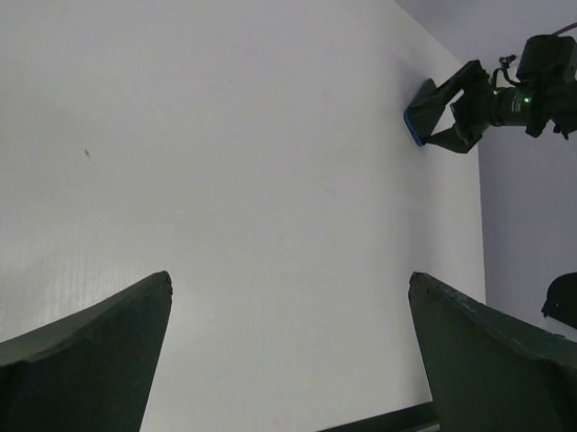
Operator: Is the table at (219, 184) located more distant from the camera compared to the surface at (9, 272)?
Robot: yes
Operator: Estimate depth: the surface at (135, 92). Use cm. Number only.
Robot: 38.8
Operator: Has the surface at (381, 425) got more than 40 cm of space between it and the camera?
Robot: yes
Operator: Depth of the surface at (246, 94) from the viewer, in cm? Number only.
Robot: 47.8
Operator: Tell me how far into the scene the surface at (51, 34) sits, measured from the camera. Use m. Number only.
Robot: 0.345
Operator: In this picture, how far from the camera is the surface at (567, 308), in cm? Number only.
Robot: 49.2
